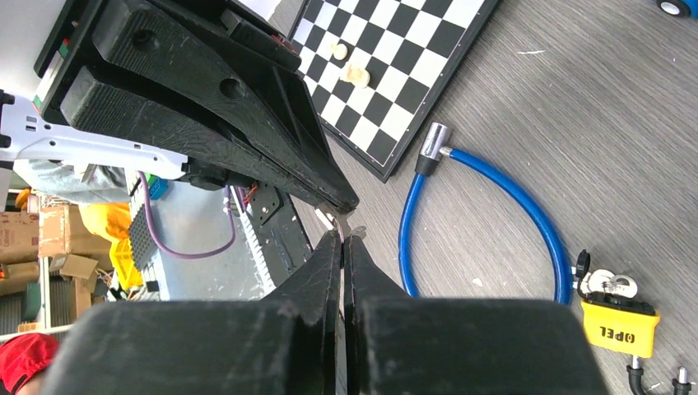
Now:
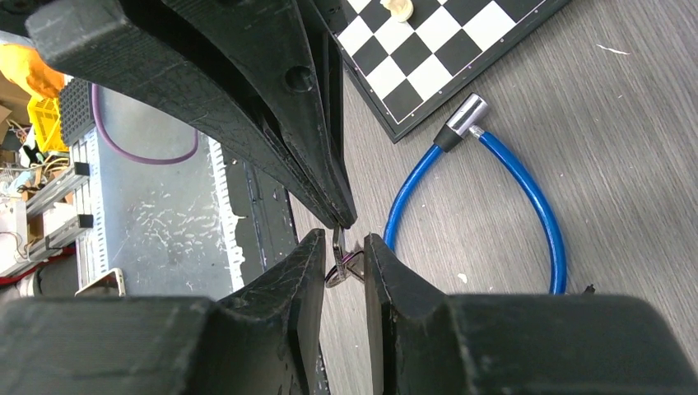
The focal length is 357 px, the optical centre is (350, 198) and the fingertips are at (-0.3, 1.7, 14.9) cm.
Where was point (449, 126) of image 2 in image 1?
[422, 154]
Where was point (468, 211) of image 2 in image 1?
[463, 220]
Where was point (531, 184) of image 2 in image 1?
[505, 180]
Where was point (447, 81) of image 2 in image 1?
[410, 120]
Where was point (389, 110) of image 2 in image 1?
[374, 158]
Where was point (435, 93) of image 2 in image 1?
[404, 132]
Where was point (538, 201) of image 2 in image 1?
[516, 191]
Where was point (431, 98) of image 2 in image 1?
[403, 137]
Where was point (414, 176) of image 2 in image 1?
[409, 203]
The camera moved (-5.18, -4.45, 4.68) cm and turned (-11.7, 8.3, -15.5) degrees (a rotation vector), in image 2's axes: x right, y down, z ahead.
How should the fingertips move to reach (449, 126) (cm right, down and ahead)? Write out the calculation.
In image 1: (422, 154)
Lens distortion: small
Without the rotation = (422, 154) rotated by (11.7, -8.3, 15.5) degrees = (391, 94)
Shift in x = 391 - 449 = -58 px
Pixels from centre = 391 - 350 = 41 px
Depth = (focal length * move right - pixels from centre * move ahead) / shift = (357 * (-5.18) - 41 * 4.68) / (-58) = (-1849.26 - 191.88) / (-58) = -2041.14 / (-58) = 35.2 cm
Right of the camera = (x - centre x) * depth / focal length = (449 - 350) * 35.2 / 357 = 9.8 cm
Down from the camera = (y - centre y) * depth / focal length = (126 - 198) * 35.2 / 357 = -7.1 cm
From the fingertips = (right, down, depth) - fingertips = (9.8, -7.1, 35.2) - (-0.3, 1.7, 14.9) = (10.1, -8.8, 20.3) cm
Would the fingertips close on that exact spot? no
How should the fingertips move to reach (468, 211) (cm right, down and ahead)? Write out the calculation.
In image 1: (463, 220)
Lens distortion: small
Without the rotation = (463, 220) rotated by (11.7, -8.3, 15.5) degrees = (409, 170)
Shift in x = 409 - 468 = -59 px
Pixels from centre = 409 - 350 = 59 px
Depth = (focal length * move right - pixels from centre * move ahead) / shift = (357 * (-5.18) - 59 * 4.68) / (-59) = (-1849.26 - 276.12) / (-59) = -2125.38 / (-59) = 36.0 cm
Right of the camera = (x - centre x) * depth / focal length = (468 - 350) * 36.0 / 357 = 11.9 cm
Down from the camera = (y - centre y) * depth / focal length = (211 - 198) * 36.0 / 357 = 1.3 cm
From the fingertips = (right, down, depth) - fingertips = (11.9, 1.3, 36.0) - (-0.3, 1.7, 14.9) = (12.2, -0.4, 21.1) cm
Would the fingertips close on that exact spot? no
